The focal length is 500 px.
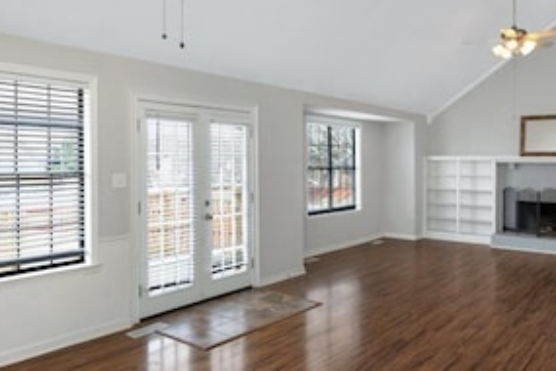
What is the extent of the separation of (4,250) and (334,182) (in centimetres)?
573

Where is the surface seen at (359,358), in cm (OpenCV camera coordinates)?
(62, 131, 383)

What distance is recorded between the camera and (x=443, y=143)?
30.4 feet

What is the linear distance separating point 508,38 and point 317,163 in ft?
11.5

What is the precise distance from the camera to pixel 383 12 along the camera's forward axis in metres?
5.45

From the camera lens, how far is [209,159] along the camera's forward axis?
5245 mm

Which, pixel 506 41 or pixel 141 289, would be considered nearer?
pixel 141 289

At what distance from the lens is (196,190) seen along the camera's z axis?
5.11 m

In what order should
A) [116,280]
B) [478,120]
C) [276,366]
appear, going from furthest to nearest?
[478,120], [116,280], [276,366]

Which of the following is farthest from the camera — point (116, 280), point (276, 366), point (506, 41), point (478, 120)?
point (478, 120)

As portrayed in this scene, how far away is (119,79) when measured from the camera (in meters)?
4.33

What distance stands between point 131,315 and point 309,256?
364 cm

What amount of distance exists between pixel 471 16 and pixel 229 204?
3958 millimetres

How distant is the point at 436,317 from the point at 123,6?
12.8 ft

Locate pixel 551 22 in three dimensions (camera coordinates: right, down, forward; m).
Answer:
(4.21, -2.52, 7.77)

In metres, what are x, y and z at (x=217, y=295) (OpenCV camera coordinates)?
(-0.66, 1.19, 5.38)

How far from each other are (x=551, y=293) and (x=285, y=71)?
3.87 m

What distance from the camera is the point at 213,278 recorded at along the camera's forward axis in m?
5.35

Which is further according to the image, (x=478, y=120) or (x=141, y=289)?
(x=478, y=120)

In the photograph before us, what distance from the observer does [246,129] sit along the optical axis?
18.6 feet

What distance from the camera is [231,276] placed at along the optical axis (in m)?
5.57

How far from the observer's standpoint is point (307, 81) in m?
6.20

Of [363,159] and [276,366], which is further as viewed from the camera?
[363,159]
